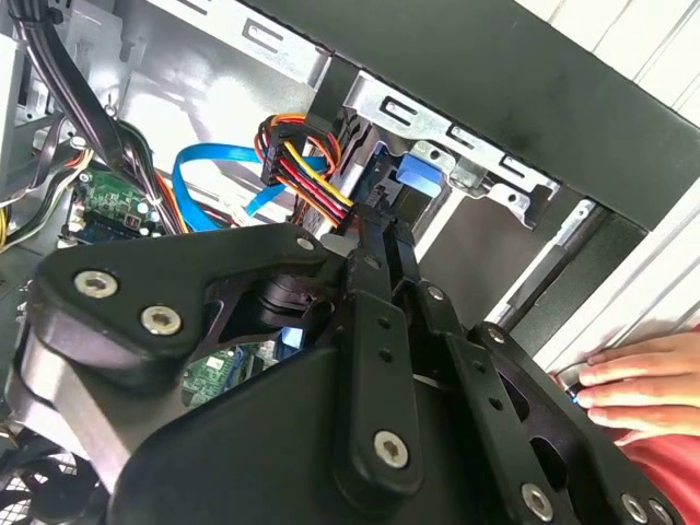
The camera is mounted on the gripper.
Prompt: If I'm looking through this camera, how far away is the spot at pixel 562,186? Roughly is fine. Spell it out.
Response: Sixteen centimetres

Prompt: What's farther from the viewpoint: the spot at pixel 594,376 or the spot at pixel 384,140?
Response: The spot at pixel 594,376

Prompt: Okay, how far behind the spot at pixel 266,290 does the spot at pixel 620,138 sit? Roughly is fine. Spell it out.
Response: Three centimetres

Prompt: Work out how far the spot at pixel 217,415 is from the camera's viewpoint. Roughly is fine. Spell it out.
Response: Six centimetres

